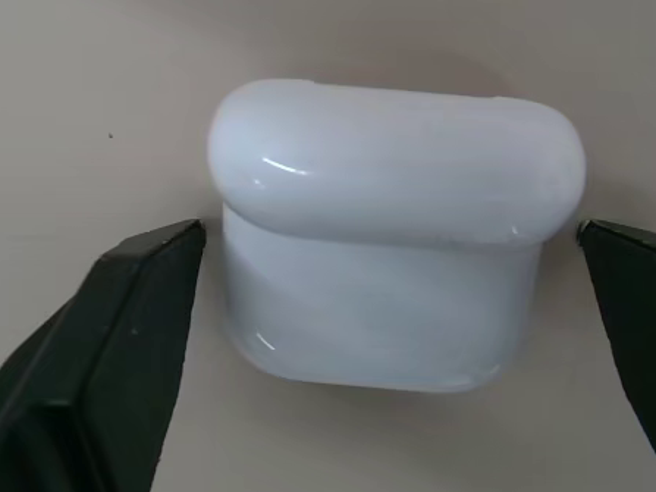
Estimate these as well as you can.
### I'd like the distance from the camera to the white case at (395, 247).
0.085 metres.

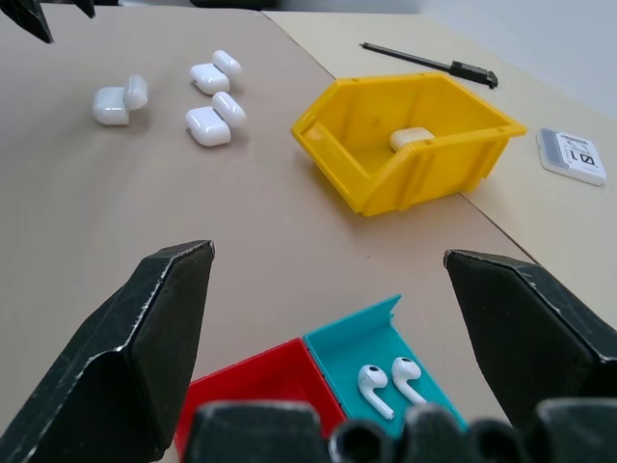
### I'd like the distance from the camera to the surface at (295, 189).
0.330 metres.

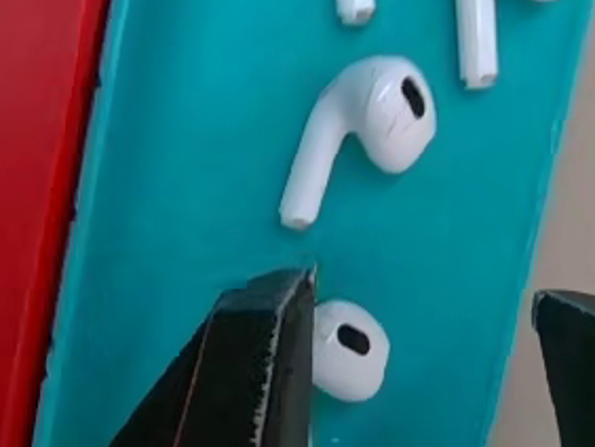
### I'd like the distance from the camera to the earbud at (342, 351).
0.133 metres.

